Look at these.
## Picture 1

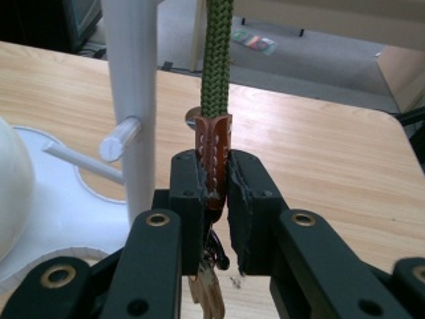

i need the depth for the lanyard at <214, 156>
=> 96 millimeters
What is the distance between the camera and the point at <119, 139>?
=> 85 millimeters
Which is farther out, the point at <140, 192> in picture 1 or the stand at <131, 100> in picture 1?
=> the point at <140, 192> in picture 1
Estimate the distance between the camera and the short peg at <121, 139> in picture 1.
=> 87 millimeters
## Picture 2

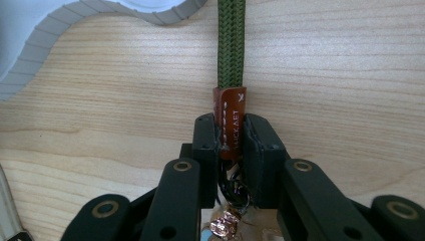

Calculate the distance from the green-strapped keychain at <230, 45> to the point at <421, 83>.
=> 92 millimeters
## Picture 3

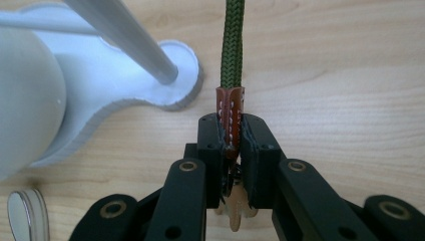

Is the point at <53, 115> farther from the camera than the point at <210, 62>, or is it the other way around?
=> the point at <210, 62>
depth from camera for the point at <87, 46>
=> 209 millimeters
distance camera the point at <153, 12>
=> 217 millimeters
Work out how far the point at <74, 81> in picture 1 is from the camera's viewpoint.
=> 360 millimeters
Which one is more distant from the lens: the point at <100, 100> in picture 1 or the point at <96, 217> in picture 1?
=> the point at <100, 100> in picture 1
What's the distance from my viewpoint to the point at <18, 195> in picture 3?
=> 191 millimeters
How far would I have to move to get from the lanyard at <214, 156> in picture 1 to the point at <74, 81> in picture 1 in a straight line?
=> 334 millimeters
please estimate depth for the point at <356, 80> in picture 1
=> 1776 millimeters
